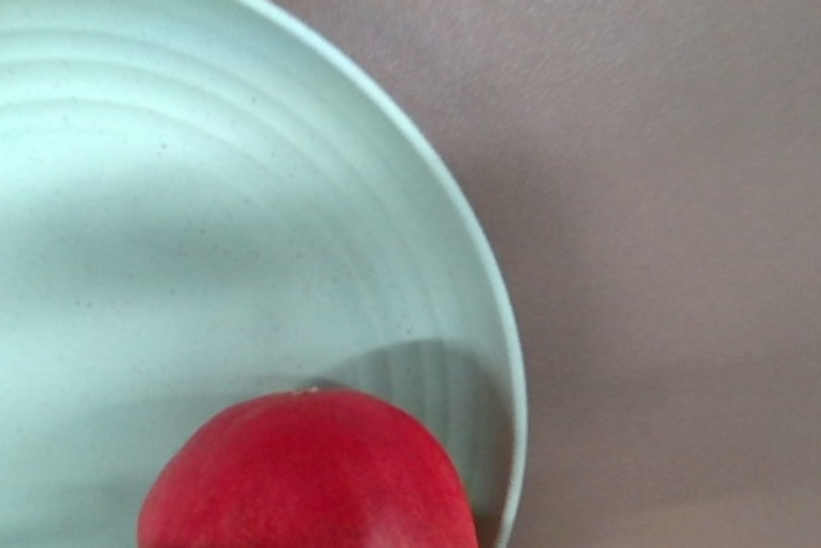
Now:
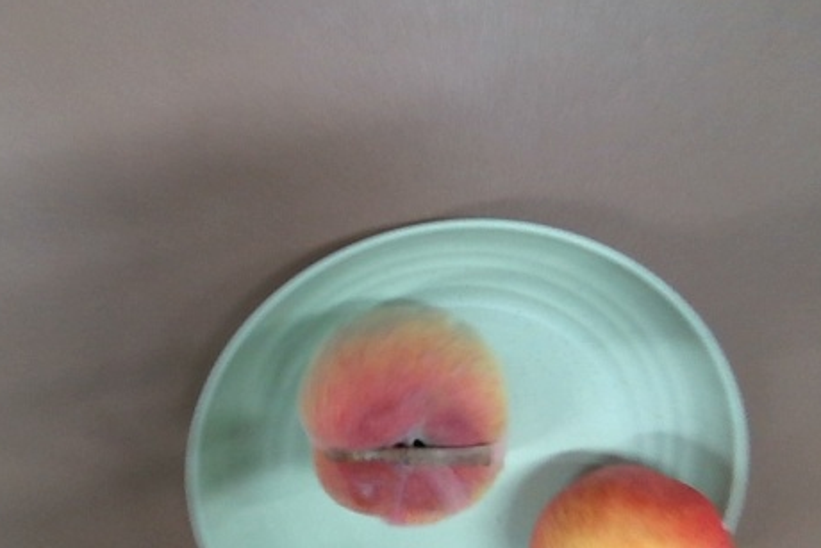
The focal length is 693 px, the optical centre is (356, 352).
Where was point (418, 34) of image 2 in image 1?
out of view
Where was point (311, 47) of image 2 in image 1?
out of view
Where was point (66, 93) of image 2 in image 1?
out of view
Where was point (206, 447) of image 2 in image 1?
out of view
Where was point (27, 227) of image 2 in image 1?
out of view
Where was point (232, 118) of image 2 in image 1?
out of view
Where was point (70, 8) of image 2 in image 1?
out of view
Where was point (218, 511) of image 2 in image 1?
out of view
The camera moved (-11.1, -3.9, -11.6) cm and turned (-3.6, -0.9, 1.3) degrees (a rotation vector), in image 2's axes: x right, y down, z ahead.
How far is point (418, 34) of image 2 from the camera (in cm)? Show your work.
In image 1: out of view, so can't triangulate
Estimated depth ≈ 24.8 cm
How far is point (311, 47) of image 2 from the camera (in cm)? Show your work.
In image 1: out of view, so can't triangulate
Estimated depth ≈ 25.1 cm
